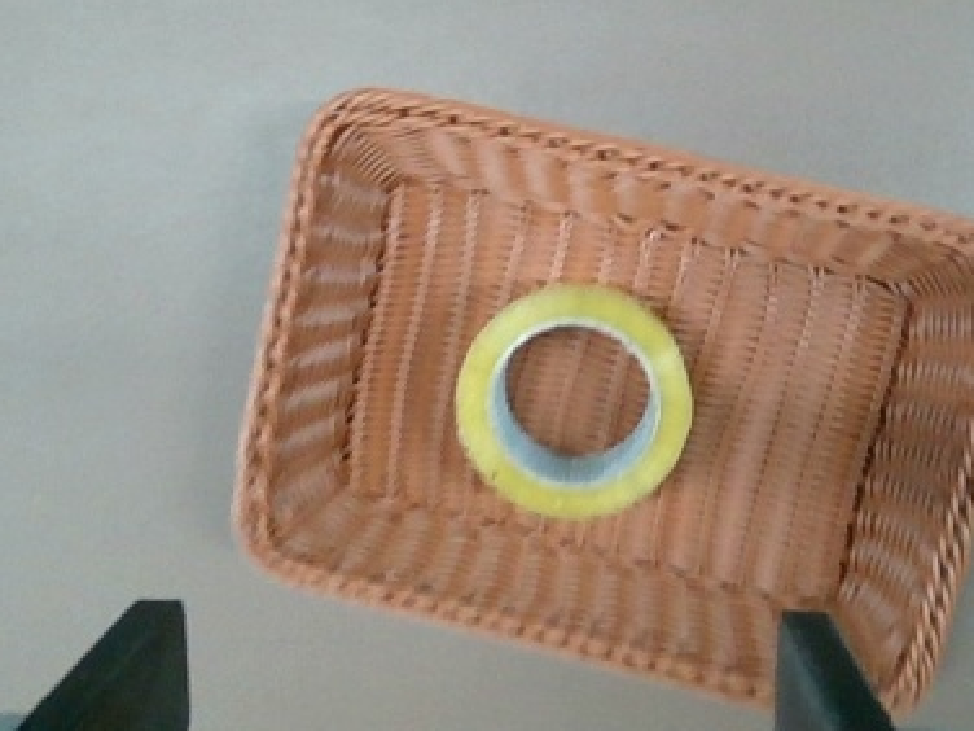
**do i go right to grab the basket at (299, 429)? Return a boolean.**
false

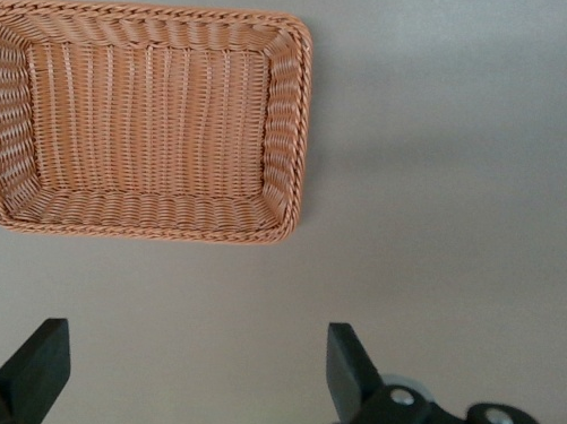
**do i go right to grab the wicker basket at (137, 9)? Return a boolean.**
false

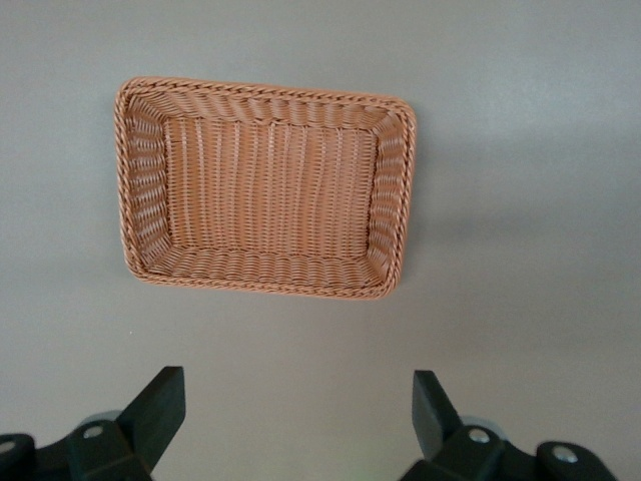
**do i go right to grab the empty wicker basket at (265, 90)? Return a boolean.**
false

